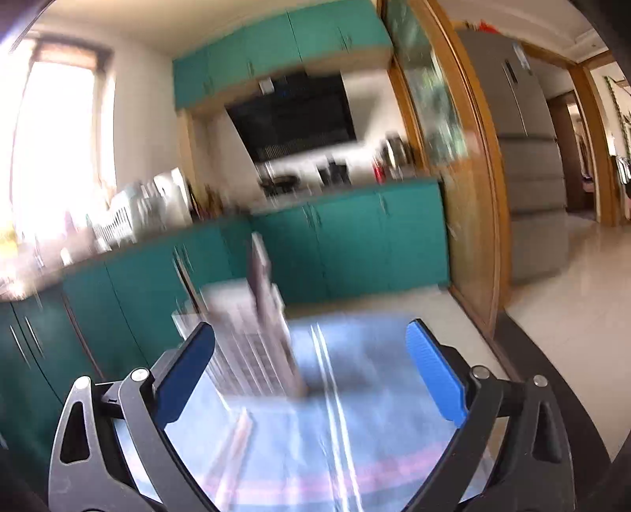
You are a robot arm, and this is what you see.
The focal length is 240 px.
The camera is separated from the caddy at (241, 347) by one foot.
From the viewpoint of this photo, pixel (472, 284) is four feet away.
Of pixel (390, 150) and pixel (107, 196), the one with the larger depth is pixel (390, 150).
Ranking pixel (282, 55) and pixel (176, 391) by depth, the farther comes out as pixel (282, 55).
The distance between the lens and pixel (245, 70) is five feet.
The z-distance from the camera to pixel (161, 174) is five feet.
